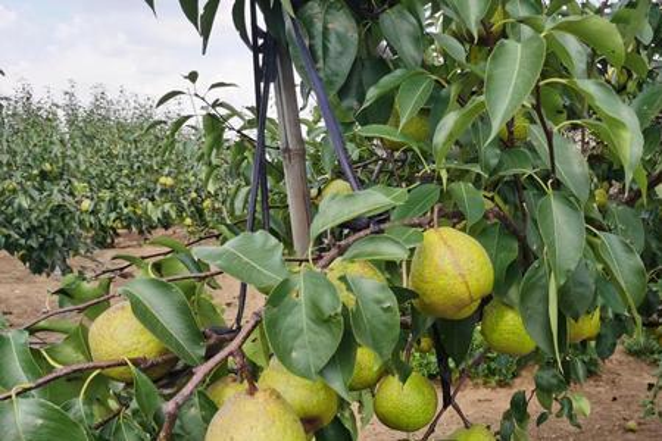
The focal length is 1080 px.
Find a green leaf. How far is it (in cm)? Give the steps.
Location: (303, 322)
Endpoints: (303, 375), (305, 269)
Size in pixels = sqrt((305 - 303)^2 + (375 - 269)^2) = 106 px
Physical size: about 8.5 cm
Distance = focal length * physical size / size in pixels = 1080 * 8.5 / 106 = 86.6 cm
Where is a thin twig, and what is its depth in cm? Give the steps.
Location: (112, 296)
Endpoints: (18, 328), (221, 271)
Size in pixels = sqrt((221 - 18)^2 + (328 - 271)^2) = 211 px
Physical size: about 19.8 cm
Distance = focal length * physical size / size in pixels = 1080 * 19.8 / 211 = 101.3 cm
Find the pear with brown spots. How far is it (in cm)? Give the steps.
Location: (450, 274)
Endpoints: (447, 227), (453, 319)
Size in pixels = sqrt((453 - 447)^2 + (319 - 227)^2) = 92 px
Physical size: about 8.8 cm
Distance = focal length * physical size / size in pixels = 1080 * 8.8 / 92 = 103.3 cm
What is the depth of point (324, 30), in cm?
120.1
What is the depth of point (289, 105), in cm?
118.4
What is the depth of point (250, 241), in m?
0.91
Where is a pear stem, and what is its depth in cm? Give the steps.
Location: (244, 371)
Endpoints: (237, 350), (253, 394)
Size in pixels = sqrt((253 - 237)^2 + (394 - 350)^2) = 47 px
Physical size: about 3.8 cm
Distance = focal length * physical size / size in pixels = 1080 * 3.8 / 47 = 87.3 cm
